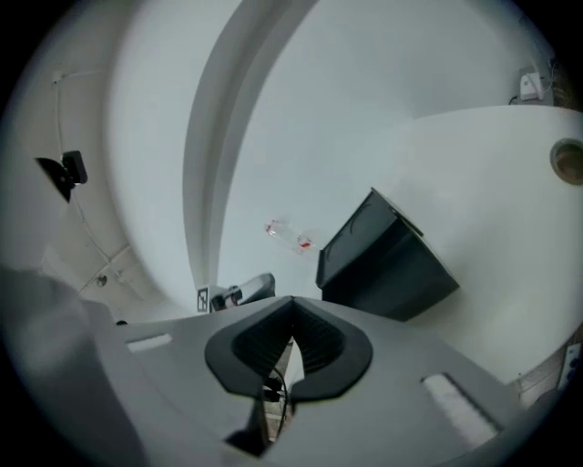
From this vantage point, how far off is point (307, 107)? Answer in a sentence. It's roughly 389 millimetres from the lens.
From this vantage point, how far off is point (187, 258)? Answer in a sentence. It's roughly 795 millimetres from the lens.
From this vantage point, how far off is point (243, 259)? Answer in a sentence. It's roughly 886 millimetres from the lens.
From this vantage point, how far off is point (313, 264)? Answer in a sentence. It's roughly 683 millimetres from the lens.
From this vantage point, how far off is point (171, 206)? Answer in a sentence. It's roughly 572 millimetres from the lens.
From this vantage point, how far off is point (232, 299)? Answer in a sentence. It's roughly 230 millimetres from the lens.
